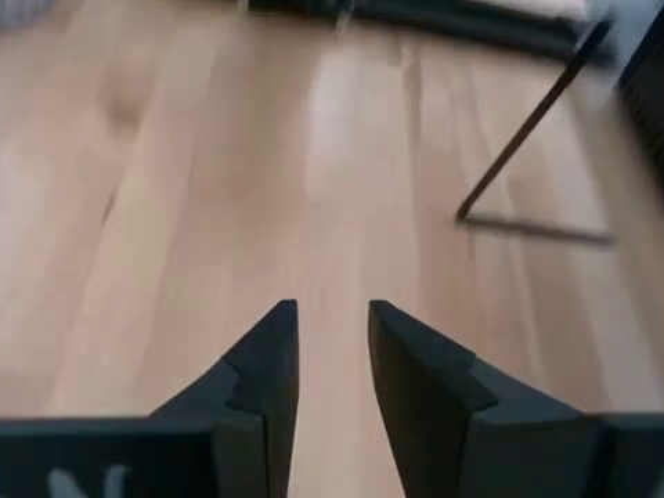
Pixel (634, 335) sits 367 mm from the camera.
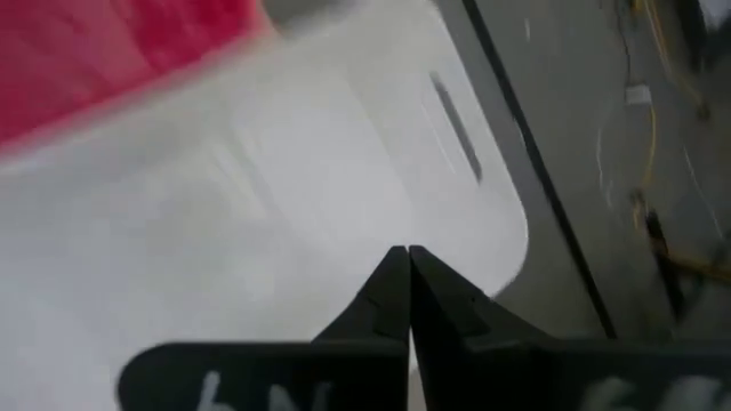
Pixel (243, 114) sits 308 mm from the camera.
